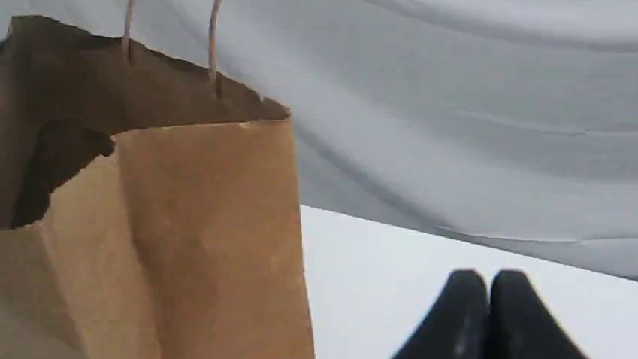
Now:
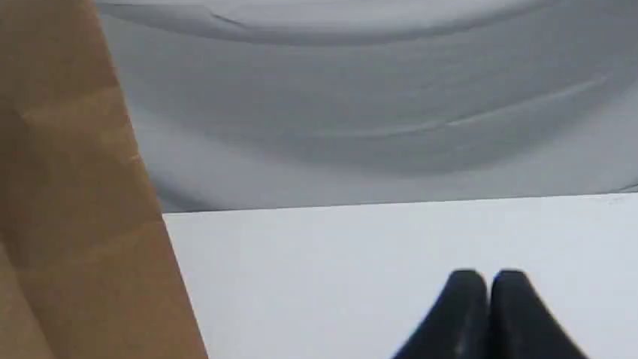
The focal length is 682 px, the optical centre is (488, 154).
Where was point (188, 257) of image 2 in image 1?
[319, 270]
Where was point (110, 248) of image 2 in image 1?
[257, 356]
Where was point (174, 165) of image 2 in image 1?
[319, 113]
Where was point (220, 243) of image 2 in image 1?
[351, 261]
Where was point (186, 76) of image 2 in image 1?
[347, 34]
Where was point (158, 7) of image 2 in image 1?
out of view
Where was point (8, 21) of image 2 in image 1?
[208, 154]
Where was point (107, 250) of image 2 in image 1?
[255, 358]
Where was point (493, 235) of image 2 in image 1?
[620, 334]
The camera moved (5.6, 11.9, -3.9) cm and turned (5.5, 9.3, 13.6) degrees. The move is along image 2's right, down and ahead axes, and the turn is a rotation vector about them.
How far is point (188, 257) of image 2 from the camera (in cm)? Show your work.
Same point in image 1: (319, 270)
Lens distortion: small
Without the rotation = (319, 270) rotated by (-5.5, -9.3, -13.6) degrees = (234, 400)
Shift in y = 400 − 257 = 143 px
Pixels from centre = 400 − 154 = 246 px
Depth = (focal length × move down − pixels from centre × move ahead) / shift = (682 × 11.9 − 246 × (-3.9)) / 143 = (8115.8 − (-959.4)) / 143 = 9075.2 / 143 = 63.5 cm
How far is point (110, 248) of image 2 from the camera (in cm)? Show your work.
Same point in image 1: (257, 356)
Lens distortion: small
Without the rotation = (257, 356) rotated by (-5.5, -9.3, -13.6) degrees = (184, 514)
Shift in y = 514 − 248 = 266 px
Pixels from centre = 514 − 154 = 360 px
Depth = (focal length × move down − pixels from centre × move ahead) / shift = (682 × 11.9 − 360 × (-3.9)) / 266 = (8115.8 − (-1404)) / 266 = 9519.8 / 266 = 35.8 cm
